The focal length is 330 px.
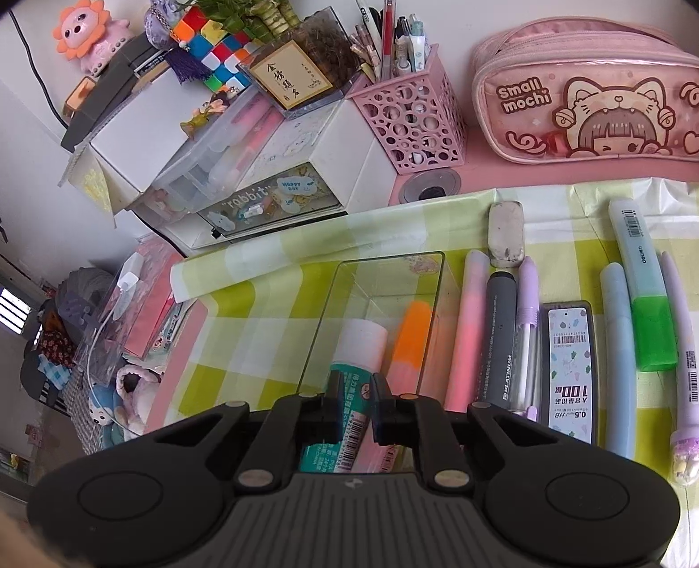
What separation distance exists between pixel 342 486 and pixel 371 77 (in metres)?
0.307

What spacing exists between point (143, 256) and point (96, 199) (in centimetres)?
39.9

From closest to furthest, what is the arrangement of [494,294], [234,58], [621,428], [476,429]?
[476,429], [621,428], [494,294], [234,58]

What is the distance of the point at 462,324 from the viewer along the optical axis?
18.1cm

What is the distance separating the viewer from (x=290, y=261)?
0.901 feet

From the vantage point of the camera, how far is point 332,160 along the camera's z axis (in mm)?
229

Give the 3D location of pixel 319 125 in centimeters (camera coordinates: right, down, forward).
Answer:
(-2.4, -12.5, 24.0)

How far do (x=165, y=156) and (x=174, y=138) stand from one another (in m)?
0.018

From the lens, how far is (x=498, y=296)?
17.7cm

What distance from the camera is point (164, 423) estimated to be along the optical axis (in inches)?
11.40

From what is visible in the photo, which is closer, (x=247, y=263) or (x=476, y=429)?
(x=476, y=429)

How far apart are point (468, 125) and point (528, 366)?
252 millimetres

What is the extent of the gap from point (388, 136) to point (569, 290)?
0.197m

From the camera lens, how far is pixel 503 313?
170mm

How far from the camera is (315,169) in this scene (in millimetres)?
215

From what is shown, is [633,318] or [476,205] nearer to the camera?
[633,318]

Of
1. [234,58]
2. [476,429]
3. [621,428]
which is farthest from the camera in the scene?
[234,58]

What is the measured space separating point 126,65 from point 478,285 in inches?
14.42

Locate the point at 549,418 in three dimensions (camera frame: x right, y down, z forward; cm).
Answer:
(10.0, 6.6, 13.5)

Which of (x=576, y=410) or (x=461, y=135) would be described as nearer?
(x=576, y=410)

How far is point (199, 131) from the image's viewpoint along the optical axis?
0.762 ft

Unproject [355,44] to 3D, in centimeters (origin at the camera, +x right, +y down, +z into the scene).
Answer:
(0.5, -22.1, 24.9)

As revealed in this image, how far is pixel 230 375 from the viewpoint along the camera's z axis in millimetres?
280
